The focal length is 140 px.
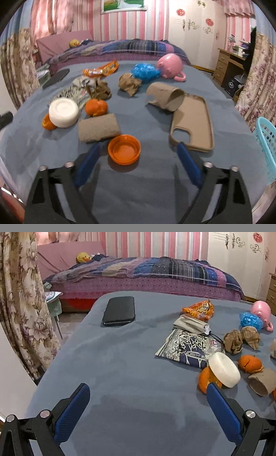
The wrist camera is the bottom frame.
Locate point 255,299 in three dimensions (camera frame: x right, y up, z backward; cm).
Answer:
(232.9, 90.4, -203.4)

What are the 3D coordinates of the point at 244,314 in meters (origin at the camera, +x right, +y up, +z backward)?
(0.281, 0.080, -0.293)

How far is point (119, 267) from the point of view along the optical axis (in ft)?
4.16

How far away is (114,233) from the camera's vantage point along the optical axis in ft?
8.09

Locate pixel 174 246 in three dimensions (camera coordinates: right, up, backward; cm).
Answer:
(74.0, 208.1, -242.6)

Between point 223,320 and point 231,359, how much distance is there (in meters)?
0.17

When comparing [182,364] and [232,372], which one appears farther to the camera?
[182,364]

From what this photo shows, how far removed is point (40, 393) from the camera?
18.1 centimetres

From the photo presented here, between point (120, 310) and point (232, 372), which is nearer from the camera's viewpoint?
point (232, 372)

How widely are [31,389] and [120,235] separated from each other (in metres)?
3.26

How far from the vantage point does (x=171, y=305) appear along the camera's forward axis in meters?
0.41

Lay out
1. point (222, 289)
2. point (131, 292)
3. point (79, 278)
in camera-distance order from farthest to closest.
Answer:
1. point (79, 278)
2. point (222, 289)
3. point (131, 292)

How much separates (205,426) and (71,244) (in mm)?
2689

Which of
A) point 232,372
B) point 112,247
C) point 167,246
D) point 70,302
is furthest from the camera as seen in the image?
point 112,247

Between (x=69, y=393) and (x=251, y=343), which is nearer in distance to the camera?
(x=69, y=393)

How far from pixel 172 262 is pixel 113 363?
62.95 inches

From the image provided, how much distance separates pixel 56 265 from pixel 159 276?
58.96 inches

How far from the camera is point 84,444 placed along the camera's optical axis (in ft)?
0.42

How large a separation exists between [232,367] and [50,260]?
7.096 ft

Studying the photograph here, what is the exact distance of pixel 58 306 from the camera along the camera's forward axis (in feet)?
2.96

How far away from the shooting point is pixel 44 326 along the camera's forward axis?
2.174ft

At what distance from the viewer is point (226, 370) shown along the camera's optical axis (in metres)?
0.17

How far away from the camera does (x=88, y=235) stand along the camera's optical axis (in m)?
2.21
